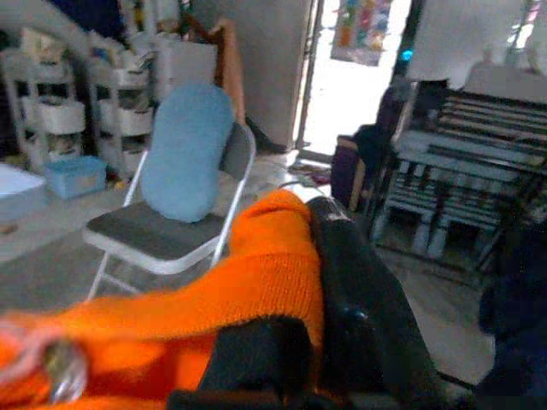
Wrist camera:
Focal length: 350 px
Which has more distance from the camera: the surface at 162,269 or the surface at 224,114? surface at 224,114
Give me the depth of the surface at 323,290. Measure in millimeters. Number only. 63
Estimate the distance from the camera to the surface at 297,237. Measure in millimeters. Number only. 75
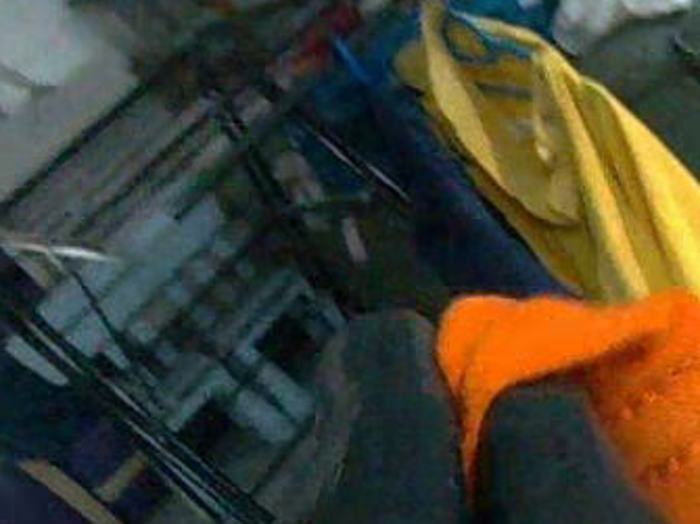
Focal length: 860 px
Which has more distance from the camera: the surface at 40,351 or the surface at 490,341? surface at 40,351
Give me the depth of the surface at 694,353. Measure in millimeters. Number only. 86
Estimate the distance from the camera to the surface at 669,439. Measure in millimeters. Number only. 86
